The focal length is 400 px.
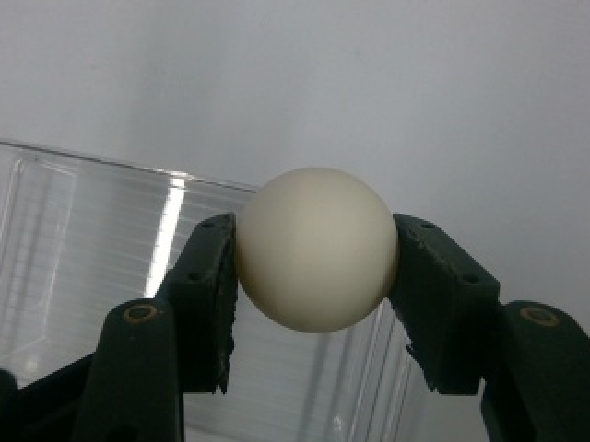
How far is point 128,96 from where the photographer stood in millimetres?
259

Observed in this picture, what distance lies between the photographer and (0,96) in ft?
0.870

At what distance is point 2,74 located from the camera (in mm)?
265

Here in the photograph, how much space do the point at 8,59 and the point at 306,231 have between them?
0.970 ft

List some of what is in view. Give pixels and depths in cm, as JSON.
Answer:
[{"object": "box", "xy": [26, 249], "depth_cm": 26.4}, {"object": "ball", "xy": [316, 249], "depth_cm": 7.7}]

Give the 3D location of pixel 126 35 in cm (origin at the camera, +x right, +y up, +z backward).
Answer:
(-11.2, 12.3, -25.9)

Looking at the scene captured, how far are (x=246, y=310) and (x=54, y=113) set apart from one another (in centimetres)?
18.5

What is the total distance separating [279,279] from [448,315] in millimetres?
31

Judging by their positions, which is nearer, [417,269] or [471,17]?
[417,269]

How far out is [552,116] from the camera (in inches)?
9.55

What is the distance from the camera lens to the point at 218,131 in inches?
10.05

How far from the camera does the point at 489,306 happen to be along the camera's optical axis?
0.064 m

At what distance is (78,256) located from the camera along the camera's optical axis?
0.261 meters

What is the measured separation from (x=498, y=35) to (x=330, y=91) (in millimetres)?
105

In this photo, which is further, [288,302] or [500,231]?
[500,231]

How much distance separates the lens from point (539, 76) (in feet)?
0.797

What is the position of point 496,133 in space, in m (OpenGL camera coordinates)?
(0.121, 0.053, -0.245)
